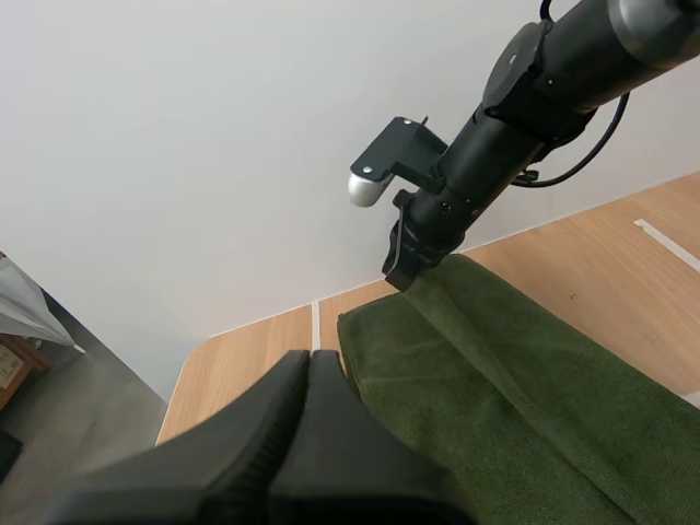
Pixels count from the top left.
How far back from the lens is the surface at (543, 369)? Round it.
0.41m
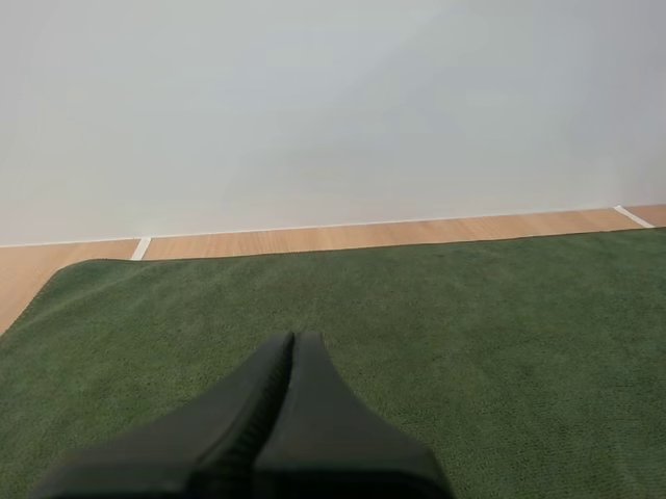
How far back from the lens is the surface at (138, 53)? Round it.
0.37m
